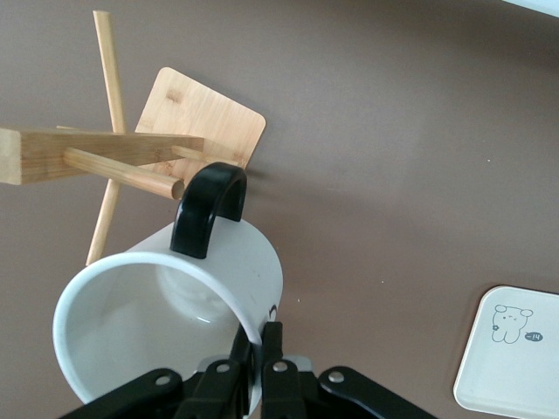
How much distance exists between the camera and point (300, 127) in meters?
0.473

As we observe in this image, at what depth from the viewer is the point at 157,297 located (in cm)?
21.0

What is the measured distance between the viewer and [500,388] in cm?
54.7

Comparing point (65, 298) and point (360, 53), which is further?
point (360, 53)

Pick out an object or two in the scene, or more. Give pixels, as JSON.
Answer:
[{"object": "wooden rack", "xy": [113, 157]}]

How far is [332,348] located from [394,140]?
33.6 centimetres

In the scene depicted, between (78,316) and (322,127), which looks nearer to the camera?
(78,316)

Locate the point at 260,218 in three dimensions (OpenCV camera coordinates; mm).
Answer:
(-32, 8, 501)

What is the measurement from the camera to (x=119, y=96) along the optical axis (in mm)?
248

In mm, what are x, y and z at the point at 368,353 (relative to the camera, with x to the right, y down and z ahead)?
(138, 226, 541)

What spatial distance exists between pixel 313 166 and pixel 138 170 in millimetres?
340

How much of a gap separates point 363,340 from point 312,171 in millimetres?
282

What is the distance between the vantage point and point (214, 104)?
46.3 cm

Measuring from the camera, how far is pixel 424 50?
17.66 inches

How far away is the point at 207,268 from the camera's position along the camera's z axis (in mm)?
136

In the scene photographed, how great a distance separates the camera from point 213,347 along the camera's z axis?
22.2cm

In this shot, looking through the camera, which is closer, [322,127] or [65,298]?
[65,298]

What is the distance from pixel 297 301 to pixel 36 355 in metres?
0.444
